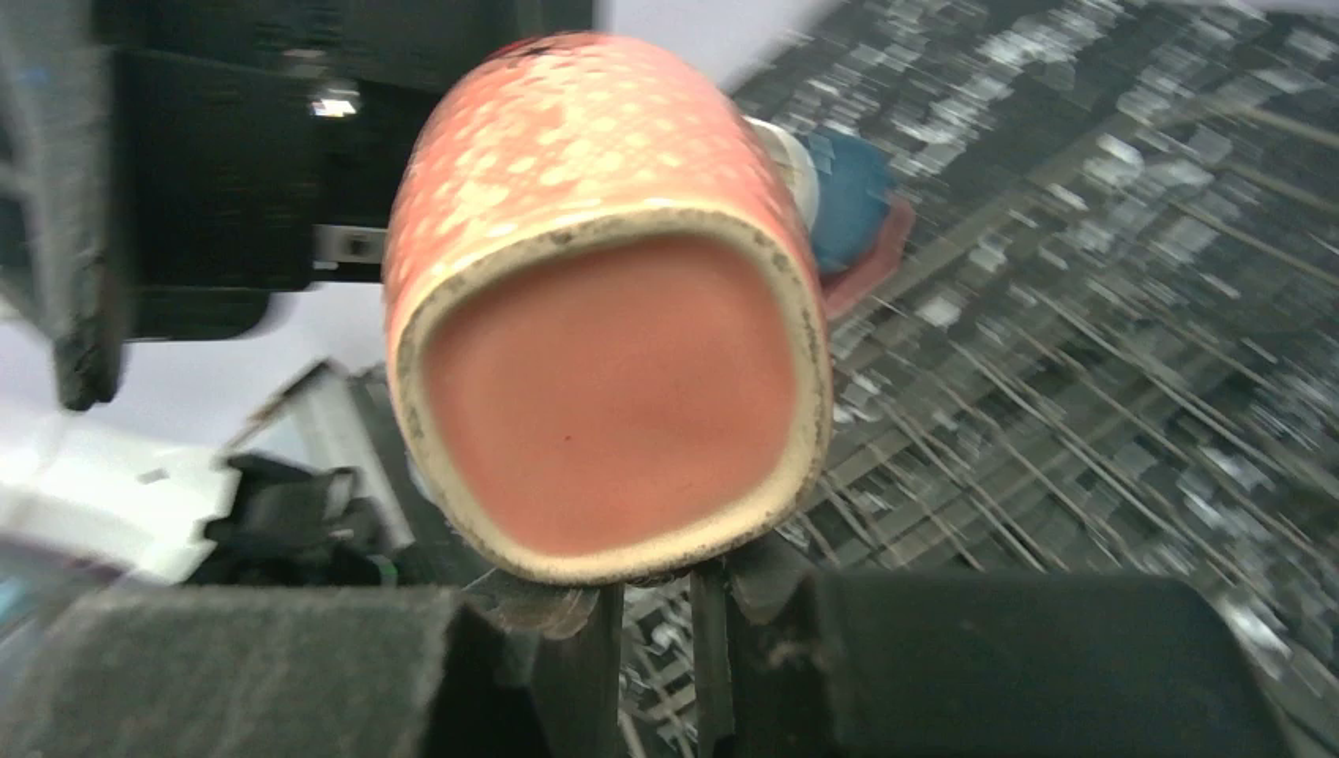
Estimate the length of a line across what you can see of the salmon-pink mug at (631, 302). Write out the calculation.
Real size ≈ 4.8 cm
Endpoints: (387, 327), (819, 284)
Size in the image = √((819 − 387)² + (327 − 284)²) = 434 px
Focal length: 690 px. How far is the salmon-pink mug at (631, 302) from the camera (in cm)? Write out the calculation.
Depth = focal length × real size / size in the image = 690 × 4.8 / 434 = 7.6 cm
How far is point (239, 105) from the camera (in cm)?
15.0
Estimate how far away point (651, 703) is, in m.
0.376
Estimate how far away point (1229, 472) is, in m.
0.332
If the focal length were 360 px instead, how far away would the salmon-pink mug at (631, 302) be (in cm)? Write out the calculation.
Depth = focal length × real size / size in the image = 360 × 4.8 / 434 = 4.0 cm
